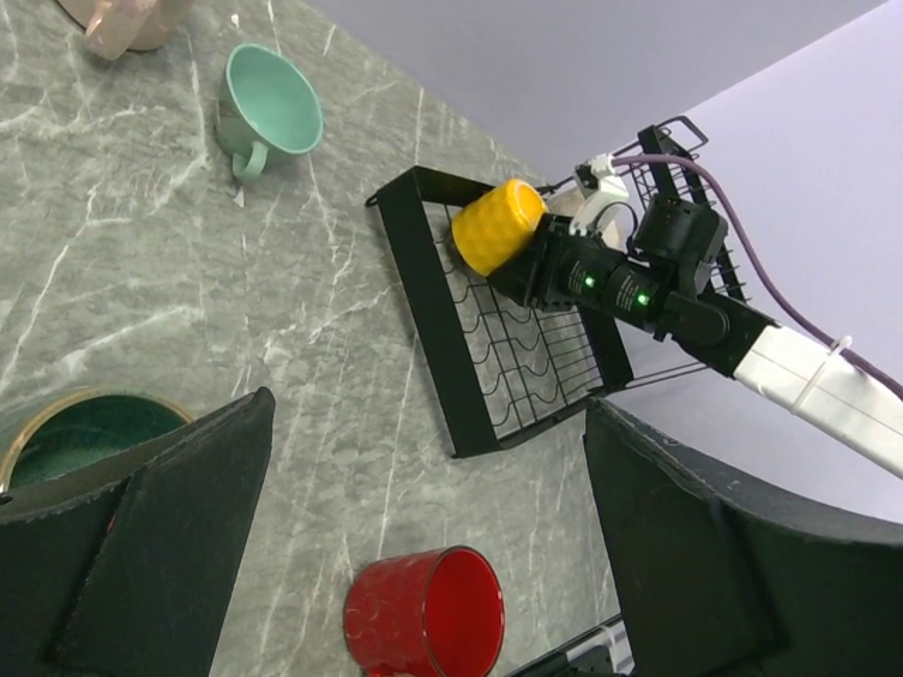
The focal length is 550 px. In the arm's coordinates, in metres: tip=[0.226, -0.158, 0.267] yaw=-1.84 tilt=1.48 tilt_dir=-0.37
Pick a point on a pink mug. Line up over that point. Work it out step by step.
Pink mug: pixel (117, 24)
Spot straight below the gripper: (69, 532)
Error right in the image: about -0.094 m (measured parallel to the ground, though from here the point appears right of the landing spot)
Error up in the image: about 0.286 m
Image right, in the arm's axes = (cos(yaw), sin(yaw)) = (cos(-1.84), sin(-1.84)) = (-0.266, -0.964)
Image up, in the arm's axes = (-sin(yaw), cos(yaw)) = (0.964, -0.266)
Move = error right * image right + error up * image up = -0.094 * (-0.266, -0.964) + 0.286 * (0.964, -0.266) = (0.301, 0.015) m
New position = tip + move = (0.226, -0.158) + (0.301, 0.015) = (0.527, -0.143) m
Distance to move = sqrt(0.301^2 + 0.015^2) = 0.301 m
Lined up before moving (within 0.02 m)? 0.301 >= 0.02, so no
